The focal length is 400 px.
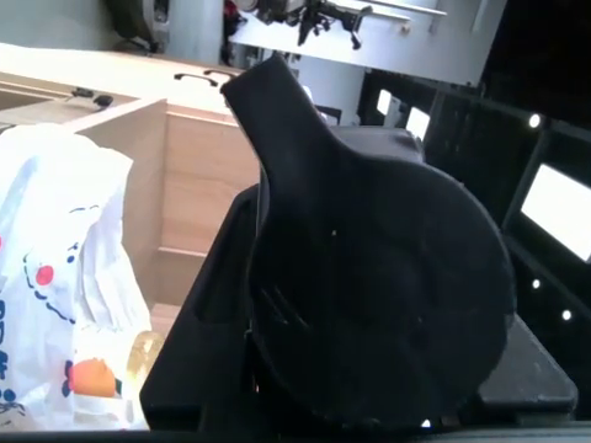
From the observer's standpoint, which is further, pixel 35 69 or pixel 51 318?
pixel 35 69

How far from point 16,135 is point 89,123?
0.171 m

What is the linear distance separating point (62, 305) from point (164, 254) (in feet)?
1.993

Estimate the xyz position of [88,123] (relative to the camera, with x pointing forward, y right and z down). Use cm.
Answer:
(46.0, -24.3, -11.5)

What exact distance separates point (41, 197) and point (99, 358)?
5.90 inches

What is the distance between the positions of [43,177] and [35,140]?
30 mm

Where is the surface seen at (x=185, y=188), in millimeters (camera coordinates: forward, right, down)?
(849, -235, -70)

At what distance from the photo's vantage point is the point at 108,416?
37.2cm

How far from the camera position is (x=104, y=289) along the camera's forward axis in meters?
0.507

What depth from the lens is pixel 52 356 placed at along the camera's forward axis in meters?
0.290

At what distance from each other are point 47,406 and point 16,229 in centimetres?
13.7

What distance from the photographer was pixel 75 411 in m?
0.355

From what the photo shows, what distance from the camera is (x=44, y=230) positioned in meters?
0.300

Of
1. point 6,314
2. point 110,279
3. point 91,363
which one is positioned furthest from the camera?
point 110,279

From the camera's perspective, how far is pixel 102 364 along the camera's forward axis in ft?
1.159

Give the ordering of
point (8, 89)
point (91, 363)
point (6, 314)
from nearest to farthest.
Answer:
1. point (6, 314)
2. point (91, 363)
3. point (8, 89)

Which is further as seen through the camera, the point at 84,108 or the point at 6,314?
the point at 84,108

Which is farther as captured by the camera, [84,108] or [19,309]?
[84,108]

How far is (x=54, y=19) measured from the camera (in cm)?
159.1

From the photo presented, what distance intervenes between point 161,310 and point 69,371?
627mm

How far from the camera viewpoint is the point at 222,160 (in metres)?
0.830

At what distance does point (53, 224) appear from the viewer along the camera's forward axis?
303mm

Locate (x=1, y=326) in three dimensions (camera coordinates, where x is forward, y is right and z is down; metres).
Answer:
(0.279, -0.210, 0.075)
